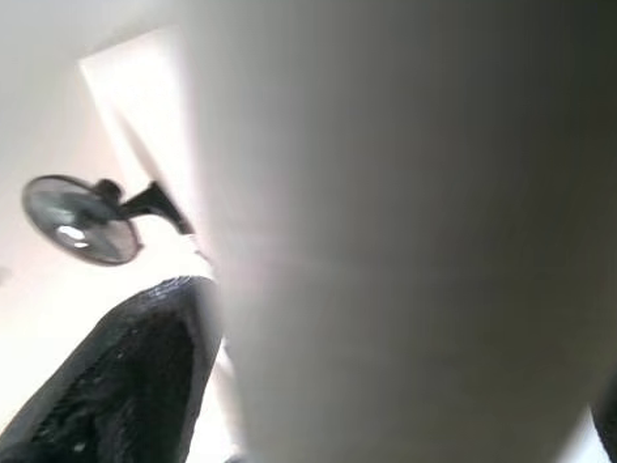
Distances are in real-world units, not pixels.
Tell me how far it is between the spot at [86, 382] and the spot at [182, 434]. Answer in a sentence.
It's about 2.3 centimetres.

Depth of the spot at [195, 399] from the viewer? Tell me briefly.
About 9.1 centimetres from the camera.

dist the spot at [110, 378] to the spot at [526, 37]? Tell me briefly.
8.4 centimetres or so.

Depth reading at the spot at [110, 427]? Answer in a sentence.
It's roughly 6.8 centimetres from the lens.

need distance the spot at [116, 327] to the spot at [110, 427]
Answer in a sentence.
It comes to 1.3 centimetres.

Which is at a greater distance from the camera, the spot at [526, 37] or the spot at [86, 382]? Answer in a sentence.
The spot at [526, 37] is further away.

